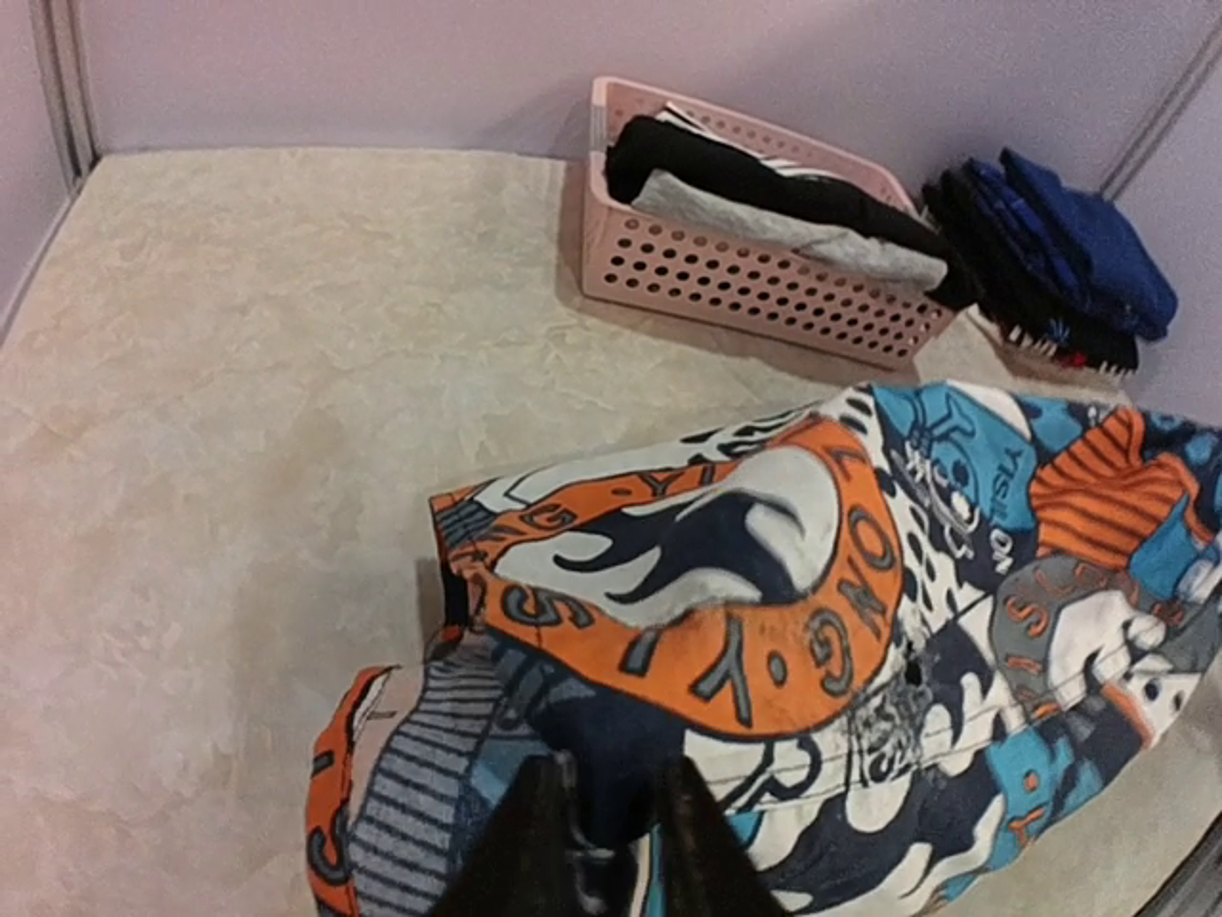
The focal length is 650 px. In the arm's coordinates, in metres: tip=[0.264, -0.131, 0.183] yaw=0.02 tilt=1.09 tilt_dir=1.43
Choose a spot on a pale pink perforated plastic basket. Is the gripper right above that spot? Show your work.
Pale pink perforated plastic basket: pixel (646, 262)
Spot straight below the gripper: (478, 827)
Gap right in the image ≈ 0.066 m
Gap up in the image ≈ 0.321 m
Image right, in the arm's axes = (cos(yaw), sin(yaw)) = (cos(0.02), sin(0.02)) = (1.000, 0.020)
Image up, in the arm's axes = (-sin(yaw), cos(yaw)) = (-0.020, 1.000)
Move = gap right × image right + gap up × image up = 0.066 × (1.000, 0.020) + 0.321 × (-0.020, 1.000) = (0.060, 0.322) m
Goal = tip + move = (0.264, -0.131) + (0.060, 0.322) = (0.324, 0.191) m
Length of the move = √(0.060² + 0.322²) = 0.328 m
Lined up (within 0.02 m)? 0.328 ≥ 0.02, so no
